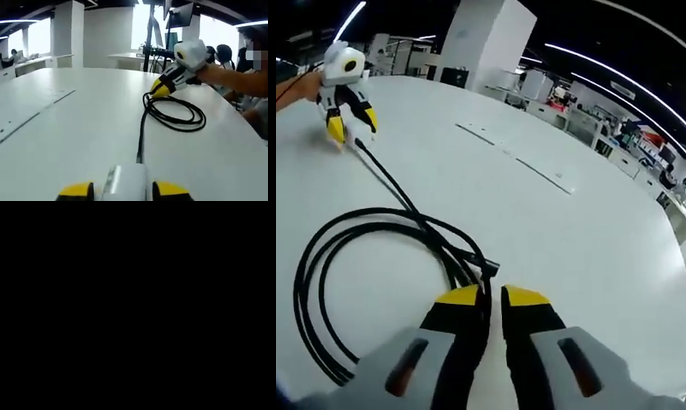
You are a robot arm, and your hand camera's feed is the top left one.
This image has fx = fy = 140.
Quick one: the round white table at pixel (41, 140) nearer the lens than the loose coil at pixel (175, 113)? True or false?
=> true
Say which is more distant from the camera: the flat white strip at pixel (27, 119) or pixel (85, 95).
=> pixel (85, 95)
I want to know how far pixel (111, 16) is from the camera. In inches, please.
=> 166.5in
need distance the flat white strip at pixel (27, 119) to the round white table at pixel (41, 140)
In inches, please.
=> 3.7in
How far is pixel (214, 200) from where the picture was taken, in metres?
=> 0.105m
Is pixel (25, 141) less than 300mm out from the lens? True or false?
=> true
